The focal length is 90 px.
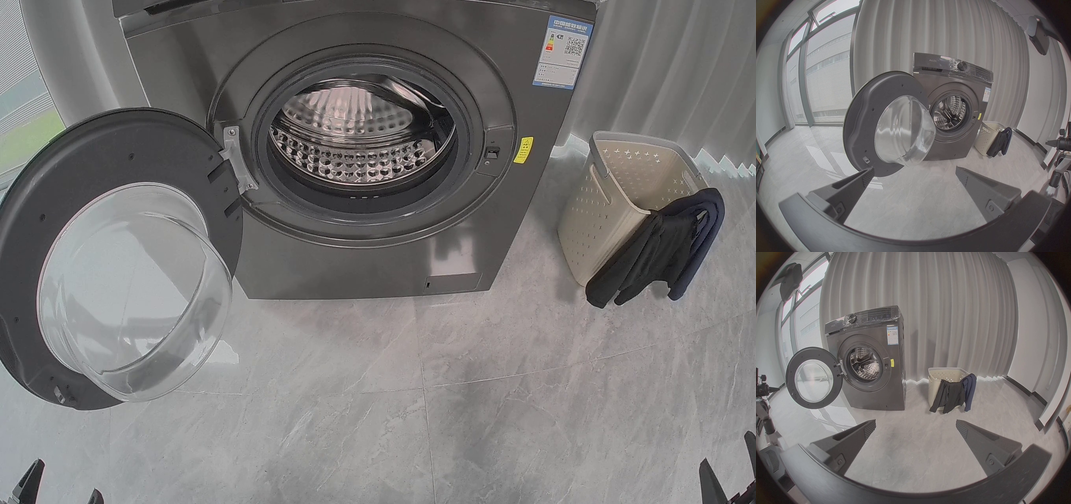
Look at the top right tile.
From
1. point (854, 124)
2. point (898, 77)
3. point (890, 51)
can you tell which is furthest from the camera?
point (890, 51)

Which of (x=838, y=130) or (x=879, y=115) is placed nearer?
(x=879, y=115)

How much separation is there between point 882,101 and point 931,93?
37.1cm

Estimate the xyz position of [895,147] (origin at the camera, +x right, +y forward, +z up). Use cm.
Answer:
(-5.4, 25.3, -6.5)

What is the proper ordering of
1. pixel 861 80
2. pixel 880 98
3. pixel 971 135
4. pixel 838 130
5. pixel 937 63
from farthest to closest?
pixel 838 130 → pixel 861 80 → pixel 971 135 → pixel 937 63 → pixel 880 98

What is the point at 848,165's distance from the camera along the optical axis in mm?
653

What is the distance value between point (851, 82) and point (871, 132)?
1.174 metres

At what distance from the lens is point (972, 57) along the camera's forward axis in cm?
77.7

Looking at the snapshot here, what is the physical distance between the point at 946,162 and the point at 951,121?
0.428 metres

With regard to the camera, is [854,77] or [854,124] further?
[854,77]

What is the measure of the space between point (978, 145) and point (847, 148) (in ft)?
4.066

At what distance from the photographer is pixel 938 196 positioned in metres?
0.493

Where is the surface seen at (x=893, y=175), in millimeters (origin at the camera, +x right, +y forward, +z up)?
(-164, 640, -415)

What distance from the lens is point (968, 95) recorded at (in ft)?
1.696

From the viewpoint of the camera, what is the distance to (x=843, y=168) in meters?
0.613

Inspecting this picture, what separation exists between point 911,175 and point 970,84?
32.32 inches

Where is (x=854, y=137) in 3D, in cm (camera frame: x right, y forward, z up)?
(-15.9, 20.0, -3.0)

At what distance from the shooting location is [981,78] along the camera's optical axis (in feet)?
1.443

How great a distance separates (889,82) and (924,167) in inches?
28.90

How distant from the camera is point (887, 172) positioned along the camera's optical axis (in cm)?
34.0

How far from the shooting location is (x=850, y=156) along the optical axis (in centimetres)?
20.8

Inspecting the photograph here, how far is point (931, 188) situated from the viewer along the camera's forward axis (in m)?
0.555

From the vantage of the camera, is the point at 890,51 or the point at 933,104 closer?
the point at 933,104
